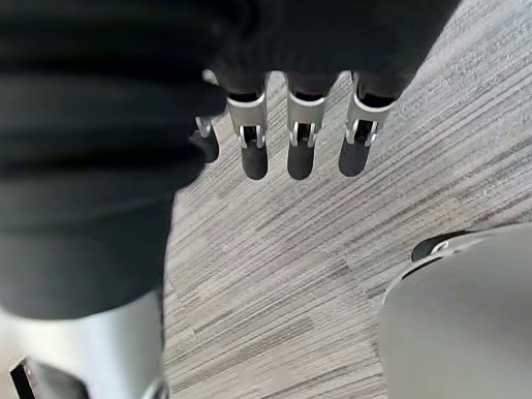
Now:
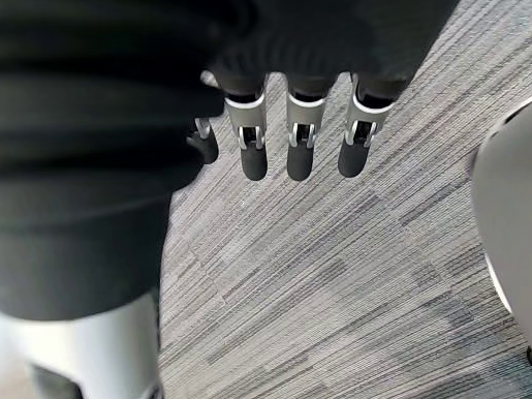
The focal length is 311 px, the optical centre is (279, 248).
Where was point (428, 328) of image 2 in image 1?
[380, 396]
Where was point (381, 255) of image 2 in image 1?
[346, 321]
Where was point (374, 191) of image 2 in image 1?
[346, 262]
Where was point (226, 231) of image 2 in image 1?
[206, 269]
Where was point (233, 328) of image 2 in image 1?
[201, 362]
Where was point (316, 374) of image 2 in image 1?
out of view
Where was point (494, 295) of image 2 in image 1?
hidden
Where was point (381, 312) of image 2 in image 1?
[340, 374]
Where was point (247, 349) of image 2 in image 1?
[211, 385]
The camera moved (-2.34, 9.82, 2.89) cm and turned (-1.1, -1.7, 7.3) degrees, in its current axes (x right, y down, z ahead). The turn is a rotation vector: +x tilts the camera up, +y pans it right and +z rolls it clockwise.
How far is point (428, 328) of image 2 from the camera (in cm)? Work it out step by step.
Same point in image 1: (380, 396)
Lens distortion: small
With the camera's turn undone = (380, 396) rotated by (1.1, 1.7, -7.3) degrees = (407, 376)
Disparity in y = 376 - 328 = 48 px
Pixels from centre = 376 - 248 = 128 px
Depth = (focal length * move down - pixels from centre * move ahead) / disparity = (311 * 9.82 - 128 * 2.89) / 48 = (3054.02 - 369.92) / 48 = 2684.1 / 48 = 55.9 cm
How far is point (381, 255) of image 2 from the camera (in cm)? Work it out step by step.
Same point in image 1: (346, 321)
Lens distortion: small
With the camera's turn undone = (346, 321) rotated by (1.1, 1.7, -7.3) degrees = (364, 306)
Disparity in y = 306 - 255 = 51 px
Pixels from centre = 306 - 248 = 58 px
Depth = (focal length * move down - pixels from centre * move ahead) / disparity = (311 * 9.82 - 58 * 2.89) / 51 = (3054.02 - 167.62) / 51 = 2886.4 / 51 = 56.6 cm
